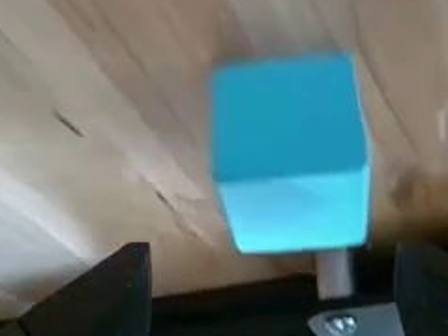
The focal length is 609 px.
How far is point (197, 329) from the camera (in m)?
0.222
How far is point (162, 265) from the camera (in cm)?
21.6
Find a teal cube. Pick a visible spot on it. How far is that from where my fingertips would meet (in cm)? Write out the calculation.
Where the fingertips would meet: pixel (283, 265), depth ≈ 10.9 cm
Teal cube: pixel (287, 154), depth ≈ 11.1 cm
Ahead = object depth − fingertip depth = 11.1 − 10.9 = 0.2 cm
Right of the fingertips ≈ 0.1 cm
Down from the fingertips ≈ -2.0 cm
Distance = √(ahead² + right² + down²) = √(0.2² + 0.1² + (-2.0)²) = 2.0 cm
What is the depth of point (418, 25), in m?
0.126
